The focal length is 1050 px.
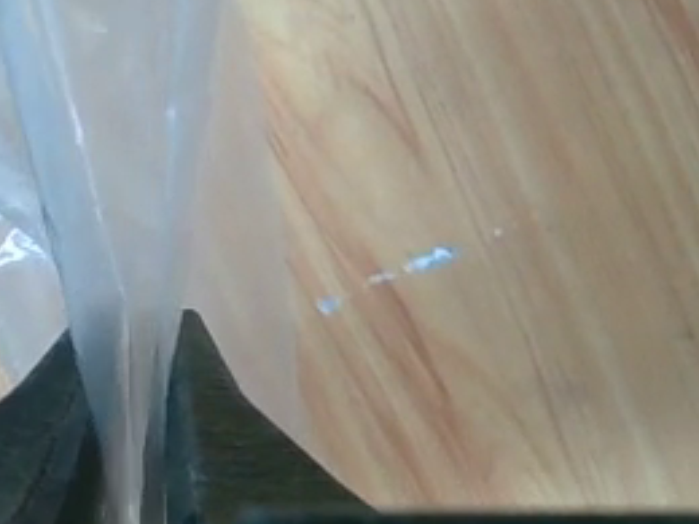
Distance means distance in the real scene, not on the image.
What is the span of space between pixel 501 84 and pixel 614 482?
10.2 cm

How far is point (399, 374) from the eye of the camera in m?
0.285

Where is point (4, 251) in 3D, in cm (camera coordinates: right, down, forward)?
(-10.9, -0.3, 32.1)

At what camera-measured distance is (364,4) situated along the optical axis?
10.39 inches

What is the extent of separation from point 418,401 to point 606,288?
0.058 meters

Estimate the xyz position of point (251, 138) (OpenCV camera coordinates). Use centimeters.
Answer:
(-2.7, -3.3, 28.2)

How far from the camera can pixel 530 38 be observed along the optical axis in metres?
0.252

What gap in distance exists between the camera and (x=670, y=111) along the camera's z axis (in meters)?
0.246

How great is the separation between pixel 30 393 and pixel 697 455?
0.198m

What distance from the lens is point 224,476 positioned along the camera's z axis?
3.41 inches

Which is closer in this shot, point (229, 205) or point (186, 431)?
point (186, 431)

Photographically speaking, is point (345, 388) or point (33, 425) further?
point (345, 388)

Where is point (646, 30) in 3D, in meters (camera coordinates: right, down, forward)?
(0.066, -0.052, 0.244)

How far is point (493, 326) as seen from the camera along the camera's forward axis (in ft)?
0.897

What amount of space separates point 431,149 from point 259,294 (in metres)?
0.063

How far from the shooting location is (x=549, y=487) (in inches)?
10.99

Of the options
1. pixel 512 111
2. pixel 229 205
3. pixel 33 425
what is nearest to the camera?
pixel 33 425

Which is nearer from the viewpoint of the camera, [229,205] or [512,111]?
[512,111]

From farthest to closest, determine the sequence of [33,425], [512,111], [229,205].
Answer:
1. [229,205]
2. [512,111]
3. [33,425]

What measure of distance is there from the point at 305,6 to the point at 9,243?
124mm

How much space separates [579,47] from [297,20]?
0.071 meters

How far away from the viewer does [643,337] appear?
0.261 m

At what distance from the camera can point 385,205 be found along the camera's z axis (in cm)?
27.5
